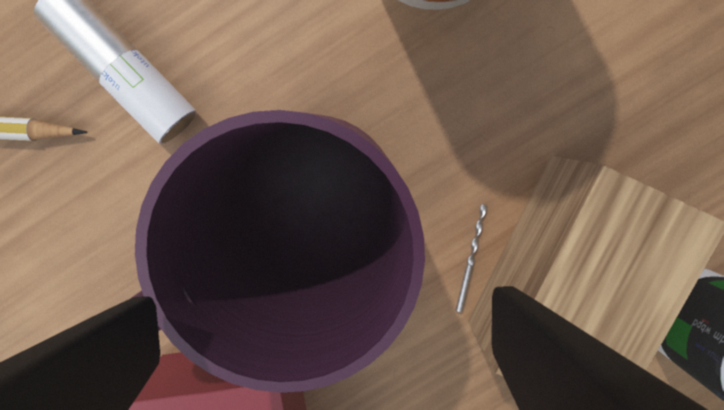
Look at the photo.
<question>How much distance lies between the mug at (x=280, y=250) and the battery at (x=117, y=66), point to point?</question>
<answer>102 mm.</answer>
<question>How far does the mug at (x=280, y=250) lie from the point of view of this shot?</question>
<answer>240 mm.</answer>
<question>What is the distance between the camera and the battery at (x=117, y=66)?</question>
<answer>211 mm.</answer>
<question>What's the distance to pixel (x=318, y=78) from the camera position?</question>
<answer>232 mm.</answer>
